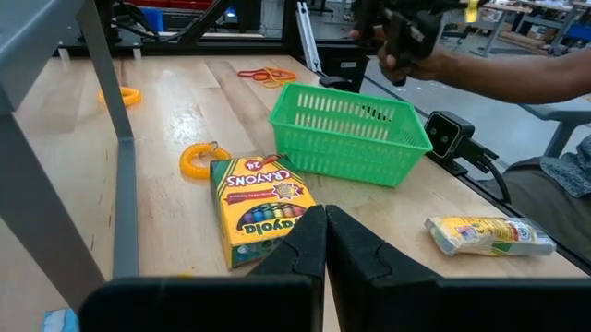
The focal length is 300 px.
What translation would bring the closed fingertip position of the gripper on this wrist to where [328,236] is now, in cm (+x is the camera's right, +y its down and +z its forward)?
(-0.1, 0.0, -2.4)

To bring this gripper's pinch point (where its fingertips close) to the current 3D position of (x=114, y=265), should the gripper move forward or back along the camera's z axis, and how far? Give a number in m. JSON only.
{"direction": "forward", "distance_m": 0.089}

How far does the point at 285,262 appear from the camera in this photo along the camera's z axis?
0.065m

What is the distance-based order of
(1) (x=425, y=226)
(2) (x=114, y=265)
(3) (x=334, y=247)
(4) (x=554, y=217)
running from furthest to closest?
(4) (x=554, y=217)
(1) (x=425, y=226)
(2) (x=114, y=265)
(3) (x=334, y=247)

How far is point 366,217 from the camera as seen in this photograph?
269mm

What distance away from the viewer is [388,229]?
261 mm

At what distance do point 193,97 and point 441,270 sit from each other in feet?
1.230

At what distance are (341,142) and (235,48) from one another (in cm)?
43.7

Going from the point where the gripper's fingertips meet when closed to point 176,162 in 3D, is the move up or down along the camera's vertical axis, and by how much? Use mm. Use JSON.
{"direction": "up", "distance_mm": 25}

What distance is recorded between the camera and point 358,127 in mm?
372

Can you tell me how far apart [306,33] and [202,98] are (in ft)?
0.967

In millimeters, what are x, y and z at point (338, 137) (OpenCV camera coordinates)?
(37, -28, 276)

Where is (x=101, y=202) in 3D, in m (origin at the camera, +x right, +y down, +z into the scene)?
(-0.163, 0.028, 0.245)

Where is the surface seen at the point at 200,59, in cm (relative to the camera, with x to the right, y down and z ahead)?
(-18.6, -20.9, 56.9)

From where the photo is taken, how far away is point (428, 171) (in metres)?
0.346

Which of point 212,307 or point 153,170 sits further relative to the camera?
point 153,170

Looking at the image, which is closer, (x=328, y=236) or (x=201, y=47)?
(x=328, y=236)

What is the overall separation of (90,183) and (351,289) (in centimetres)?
27.2

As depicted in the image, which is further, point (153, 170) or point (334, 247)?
point (153, 170)

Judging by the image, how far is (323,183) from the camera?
0.992 ft

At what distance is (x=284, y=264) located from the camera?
2.52 inches

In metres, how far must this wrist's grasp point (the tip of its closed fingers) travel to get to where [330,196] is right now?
0.178

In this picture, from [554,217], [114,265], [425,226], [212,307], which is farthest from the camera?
[554,217]

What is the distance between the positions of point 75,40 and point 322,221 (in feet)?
1.979

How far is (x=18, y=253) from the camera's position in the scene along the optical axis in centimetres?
19.9

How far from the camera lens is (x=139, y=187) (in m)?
0.265

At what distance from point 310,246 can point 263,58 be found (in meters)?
0.604
